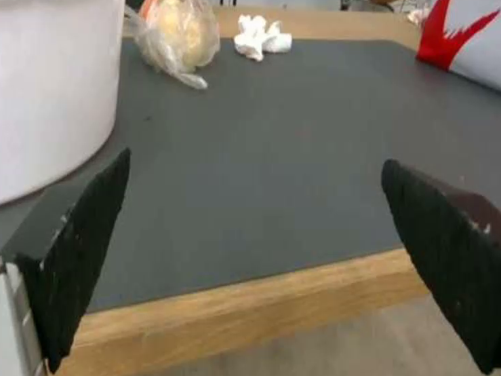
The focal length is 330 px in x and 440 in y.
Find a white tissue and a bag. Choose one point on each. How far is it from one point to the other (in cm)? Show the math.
White tissue: at (253, 41), depth: about 43.2 cm
Bag: at (491, 22), depth: about 39.7 cm
Difference in the image plane: about 28.6 cm
Depth difference = 43.2 - 39.7 = 3.5 cm
Distance = sqrt(difference in the image plane^2 + depth difference^2) = sqrt(28.6^2 + 3.5^2) = 28.8 cm
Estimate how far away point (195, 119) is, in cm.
28.8
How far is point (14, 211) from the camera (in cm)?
18.4
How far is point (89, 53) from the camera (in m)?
0.19
